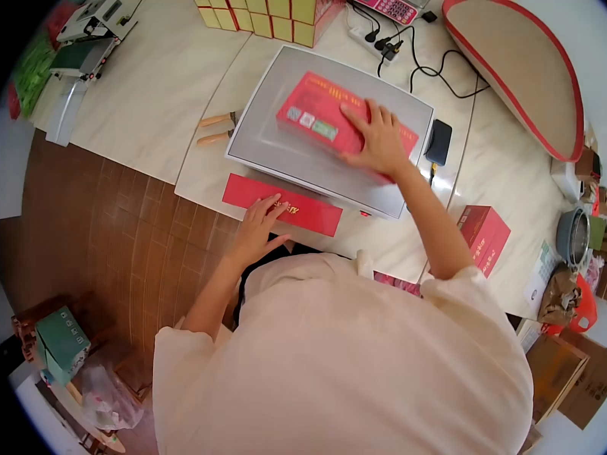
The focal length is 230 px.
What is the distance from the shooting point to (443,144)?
1.924ft

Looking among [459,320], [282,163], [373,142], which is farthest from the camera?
[282,163]

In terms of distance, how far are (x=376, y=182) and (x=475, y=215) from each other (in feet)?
1.175

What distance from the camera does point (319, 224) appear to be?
0.503 m

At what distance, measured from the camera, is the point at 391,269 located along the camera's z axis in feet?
2.115

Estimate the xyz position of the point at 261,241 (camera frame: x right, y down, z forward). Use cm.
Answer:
(-8.1, 2.7, 44.7)

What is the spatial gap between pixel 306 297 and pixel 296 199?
0.810ft

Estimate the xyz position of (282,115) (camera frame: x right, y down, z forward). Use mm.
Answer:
(-42, -206, 397)

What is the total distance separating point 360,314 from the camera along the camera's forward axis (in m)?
0.246

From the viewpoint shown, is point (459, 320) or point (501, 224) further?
point (501, 224)

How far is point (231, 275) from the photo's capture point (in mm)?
418

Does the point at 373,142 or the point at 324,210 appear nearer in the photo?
the point at 373,142

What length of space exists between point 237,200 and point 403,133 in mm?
371

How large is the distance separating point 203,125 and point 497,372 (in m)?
0.758

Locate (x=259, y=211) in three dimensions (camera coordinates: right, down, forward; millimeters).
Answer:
(-87, -32, 455)

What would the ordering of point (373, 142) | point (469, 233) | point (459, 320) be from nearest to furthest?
point (459, 320)
point (373, 142)
point (469, 233)

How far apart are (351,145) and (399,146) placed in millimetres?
88

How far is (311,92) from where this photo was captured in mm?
390

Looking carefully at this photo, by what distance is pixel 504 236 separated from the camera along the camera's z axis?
51.5cm

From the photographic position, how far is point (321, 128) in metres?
0.400

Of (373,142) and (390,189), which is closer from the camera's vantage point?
(373,142)

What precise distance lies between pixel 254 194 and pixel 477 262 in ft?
2.016

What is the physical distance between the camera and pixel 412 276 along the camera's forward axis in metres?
0.663
